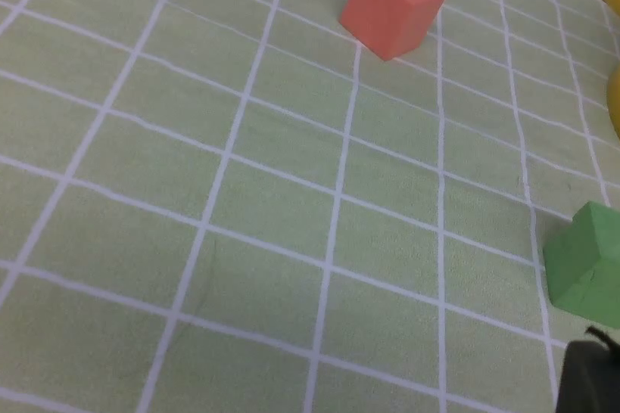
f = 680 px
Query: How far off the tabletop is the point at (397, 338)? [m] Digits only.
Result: 0.000
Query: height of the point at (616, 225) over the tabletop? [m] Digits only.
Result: 0.034
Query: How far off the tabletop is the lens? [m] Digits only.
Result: 0.189
